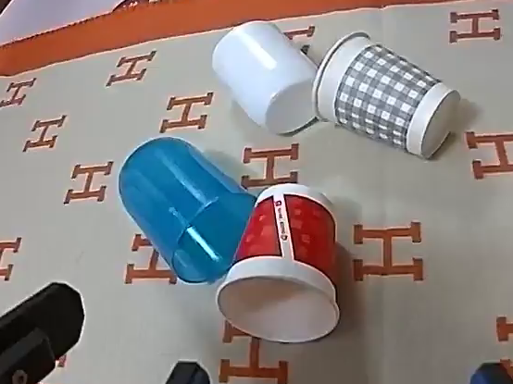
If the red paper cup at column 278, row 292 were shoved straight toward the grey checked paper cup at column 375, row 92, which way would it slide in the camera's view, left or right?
right
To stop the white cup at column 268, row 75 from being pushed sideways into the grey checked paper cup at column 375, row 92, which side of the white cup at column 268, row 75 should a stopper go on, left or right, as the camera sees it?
right
